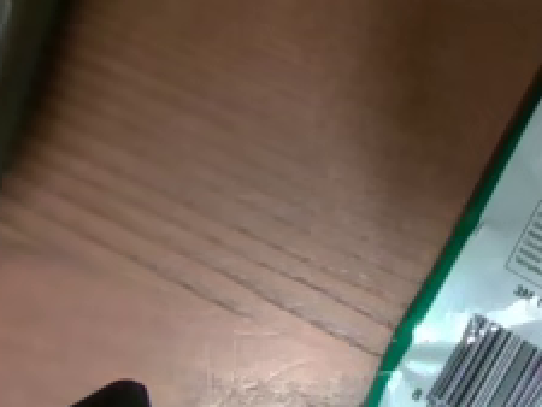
(1) So how far away from us is pixel (323, 34) in this picture? No need to be exact.
Solution: approx. 23 cm
(2) Does pixel (444, 367) lie farther from the camera than pixel (37, 314)? Return a boolean.
Solution: false
(3) How far is pixel (343, 333) from where the picture was taken? No need to be exact.
Solution: approx. 24 cm
(4) For this image, is pixel (328, 360) less than 51 cm away from the camera? Return a boolean.
Solution: true
(5) How far is pixel (531, 251) from where the picture was taken? No need to be exact.
Solution: approx. 21 cm
(6) Estimate the distance from the camera to pixel (492, 278). No need to be exact.
Solution: approx. 22 cm
